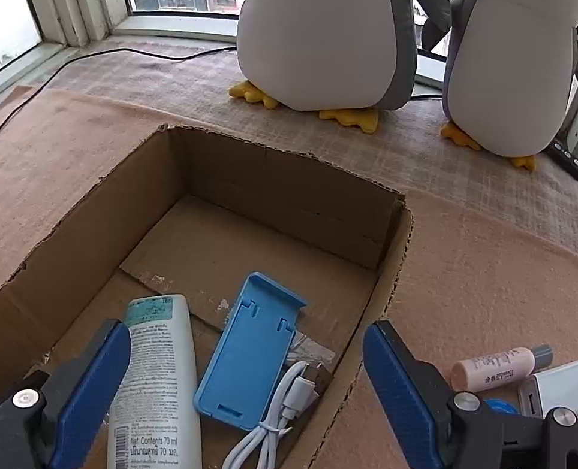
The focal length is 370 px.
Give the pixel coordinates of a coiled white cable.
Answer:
[273,427]

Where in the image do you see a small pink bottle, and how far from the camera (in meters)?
(493,368), 0.175 meters

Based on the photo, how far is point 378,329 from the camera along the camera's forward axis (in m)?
0.107

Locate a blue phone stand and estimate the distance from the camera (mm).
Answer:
(249, 350), 182 mm

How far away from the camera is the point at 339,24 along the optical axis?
269 mm

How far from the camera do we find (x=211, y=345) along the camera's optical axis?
0.200 metres

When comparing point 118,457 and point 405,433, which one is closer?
point 405,433

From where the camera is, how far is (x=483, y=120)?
289mm

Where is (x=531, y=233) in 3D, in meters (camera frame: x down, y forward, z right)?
(0.001, 0.252, 0.196)

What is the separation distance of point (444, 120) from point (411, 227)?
0.233 m

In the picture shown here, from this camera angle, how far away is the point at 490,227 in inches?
10.18

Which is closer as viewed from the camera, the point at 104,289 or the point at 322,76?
the point at 104,289

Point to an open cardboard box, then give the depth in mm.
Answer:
(286, 175), 217 mm

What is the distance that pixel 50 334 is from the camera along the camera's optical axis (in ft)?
0.623

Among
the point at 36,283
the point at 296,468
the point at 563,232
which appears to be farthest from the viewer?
the point at 563,232

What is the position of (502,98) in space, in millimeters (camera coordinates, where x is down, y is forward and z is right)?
(-113, 265, 186)

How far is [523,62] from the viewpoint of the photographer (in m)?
0.235

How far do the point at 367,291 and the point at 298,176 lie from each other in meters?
0.080

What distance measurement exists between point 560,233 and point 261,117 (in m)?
0.296

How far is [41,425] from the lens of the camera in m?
0.059

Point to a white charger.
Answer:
(563, 388)

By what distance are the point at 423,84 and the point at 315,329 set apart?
31.9cm
